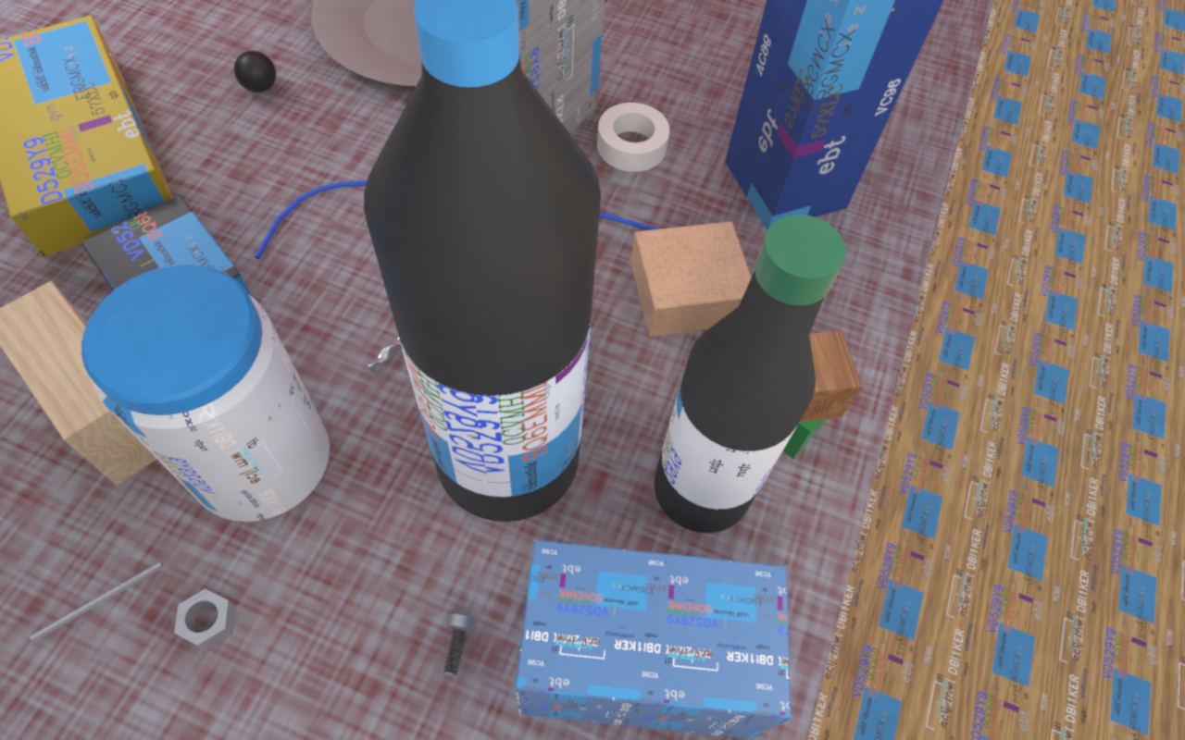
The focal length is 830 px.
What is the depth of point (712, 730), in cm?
42.0
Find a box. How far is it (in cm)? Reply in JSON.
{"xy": [688, 276], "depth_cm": 54.3}
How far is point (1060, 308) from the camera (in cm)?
158.6
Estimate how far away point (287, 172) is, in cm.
61.6
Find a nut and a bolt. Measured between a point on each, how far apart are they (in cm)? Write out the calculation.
Nut: pixel (194, 609), depth ≈ 44.6 cm
Bolt: pixel (457, 640), depth ≈ 44.2 cm
Offset in the image plane ≈ 14.3 cm
Depth offset = 44.6 − 44.2 = 0.4 cm
Total distance = √(offset in the image plane² + depth offset²) = √(14.3² + 0.4²) = 14.3 cm
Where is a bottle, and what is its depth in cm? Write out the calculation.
Location: (488, 263)
Edge pixels: (378, 260), (594, 260)
Span in the image = 594 − 378 = 216 px
Physical span ≈ 8.0 cm
Depth = focal length × physical span / span in the image = 830 × 8.0 / 216 = 30.7 cm
